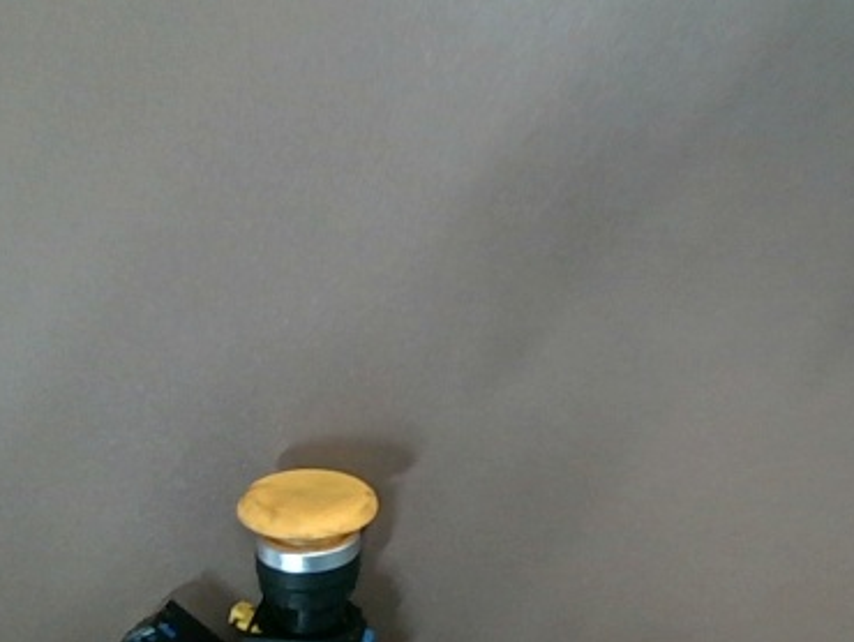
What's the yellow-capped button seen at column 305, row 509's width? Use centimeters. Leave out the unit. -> 3.7
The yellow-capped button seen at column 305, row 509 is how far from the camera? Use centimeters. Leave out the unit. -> 24.2
